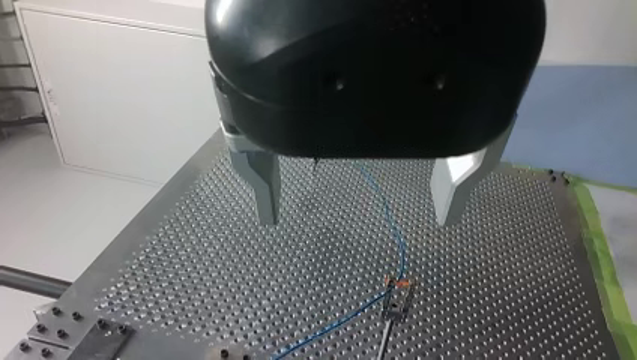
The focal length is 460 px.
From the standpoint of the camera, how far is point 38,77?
1.81m

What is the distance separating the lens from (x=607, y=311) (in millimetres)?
719

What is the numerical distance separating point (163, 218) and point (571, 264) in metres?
0.72

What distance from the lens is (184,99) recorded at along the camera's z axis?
1.72 m

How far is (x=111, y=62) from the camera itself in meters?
1.70

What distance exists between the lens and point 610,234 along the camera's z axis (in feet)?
2.91

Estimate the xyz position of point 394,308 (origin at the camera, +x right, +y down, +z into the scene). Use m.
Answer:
(0.081, 0.131, 0.523)

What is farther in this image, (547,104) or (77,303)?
(547,104)

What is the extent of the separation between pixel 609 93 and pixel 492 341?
3.171ft

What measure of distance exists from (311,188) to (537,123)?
69.8 cm

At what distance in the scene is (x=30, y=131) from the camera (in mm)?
2303

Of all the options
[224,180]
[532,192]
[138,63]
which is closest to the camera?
[224,180]

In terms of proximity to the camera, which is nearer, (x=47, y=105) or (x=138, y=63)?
(x=138, y=63)

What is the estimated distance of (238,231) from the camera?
31.30 inches

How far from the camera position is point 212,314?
646 millimetres

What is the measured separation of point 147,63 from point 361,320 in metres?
1.39

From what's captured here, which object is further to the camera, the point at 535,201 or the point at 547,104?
the point at 547,104

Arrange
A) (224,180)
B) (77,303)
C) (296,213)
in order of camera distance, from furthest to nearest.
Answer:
(224,180) → (296,213) → (77,303)

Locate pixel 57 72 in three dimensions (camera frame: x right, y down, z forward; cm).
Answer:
(-103.2, -47.3, 177.9)

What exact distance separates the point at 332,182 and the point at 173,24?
1.01 metres

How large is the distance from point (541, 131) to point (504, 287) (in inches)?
24.97

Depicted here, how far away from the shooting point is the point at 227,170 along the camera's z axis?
0.95 meters

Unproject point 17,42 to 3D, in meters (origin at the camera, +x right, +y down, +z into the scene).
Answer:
(-1.354, -0.671, 2.014)
